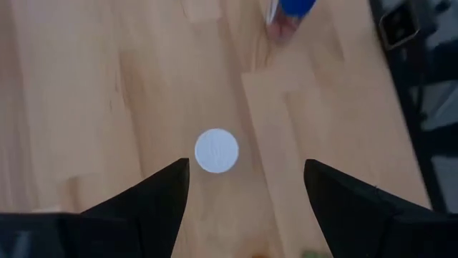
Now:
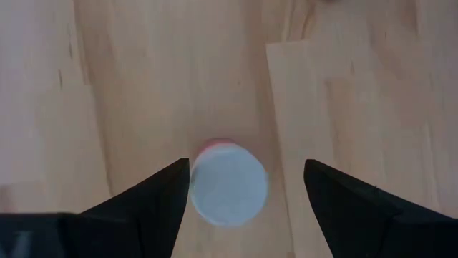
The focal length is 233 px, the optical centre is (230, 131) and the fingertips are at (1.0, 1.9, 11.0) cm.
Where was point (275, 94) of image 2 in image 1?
[250, 105]
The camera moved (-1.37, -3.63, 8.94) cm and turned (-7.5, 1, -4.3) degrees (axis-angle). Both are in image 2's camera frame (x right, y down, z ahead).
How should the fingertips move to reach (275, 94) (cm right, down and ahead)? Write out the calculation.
In image 1: (250, 105)
Lens distortion: small
With the camera's turn undone = (250, 105) rotated by (7.5, -1, 4.3) degrees = (249, 75)
Shift in x = 249 - 275 = -26 px
Pixels from centre = 249 - 230 = 19 px
Depth = (focal length * move right - pixels from centre * move ahead) / shift = (233 * (-1.37) - 19 * 8.94) / (-26) = (-319.21 - 169.86) / (-26) = -489.07 / (-26) = 18.8 cm
Right of the camera = (x - centre x) * depth / focal length = (275 - 230) * 18.8 / 233 = 3.6 cm
Down from the camera = (y - centre y) * depth / focal length = (94 - 131) * 18.8 / 233 = -3.0 cm
Offset = (right, down, depth) - fingertips = (3.6, -3.0, 18.8) - (1.0, 1.9, 11.0) = (2.6, -4.9, 7.8) cm
Would the fingertips close on that exact spot? no
